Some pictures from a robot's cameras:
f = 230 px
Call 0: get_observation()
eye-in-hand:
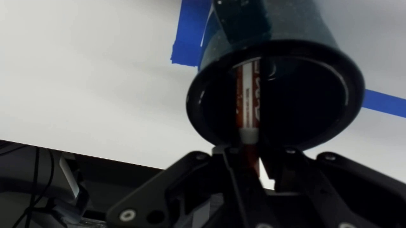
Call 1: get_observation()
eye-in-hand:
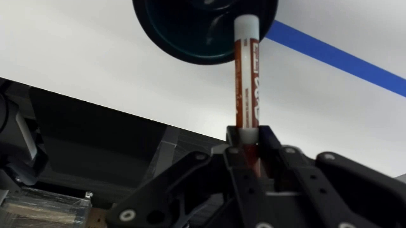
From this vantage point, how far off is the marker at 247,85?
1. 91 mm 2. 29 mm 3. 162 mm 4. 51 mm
3
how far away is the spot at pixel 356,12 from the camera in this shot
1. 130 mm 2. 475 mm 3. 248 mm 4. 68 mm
3
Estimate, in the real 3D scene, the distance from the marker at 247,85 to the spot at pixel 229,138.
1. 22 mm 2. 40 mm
2
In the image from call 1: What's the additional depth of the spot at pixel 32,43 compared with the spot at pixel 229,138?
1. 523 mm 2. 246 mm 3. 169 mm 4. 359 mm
3
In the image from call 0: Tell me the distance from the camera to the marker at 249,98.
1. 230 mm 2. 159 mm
2
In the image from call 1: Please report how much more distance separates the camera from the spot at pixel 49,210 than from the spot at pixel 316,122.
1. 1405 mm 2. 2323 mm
2
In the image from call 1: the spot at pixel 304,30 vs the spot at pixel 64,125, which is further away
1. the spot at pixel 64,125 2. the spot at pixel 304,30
1
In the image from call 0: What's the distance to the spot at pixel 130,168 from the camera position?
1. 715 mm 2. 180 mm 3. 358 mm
1
